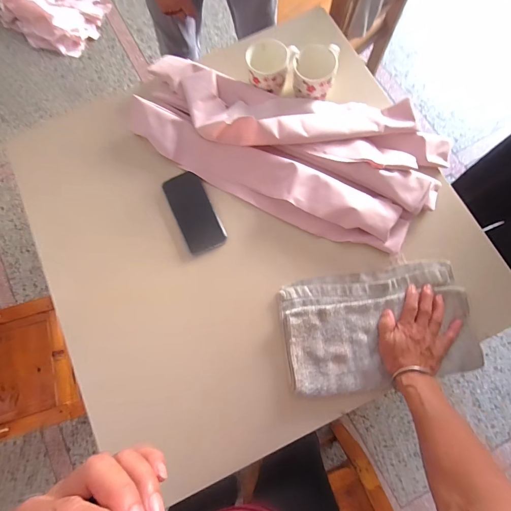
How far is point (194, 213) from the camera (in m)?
0.61
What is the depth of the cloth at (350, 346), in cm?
53.3
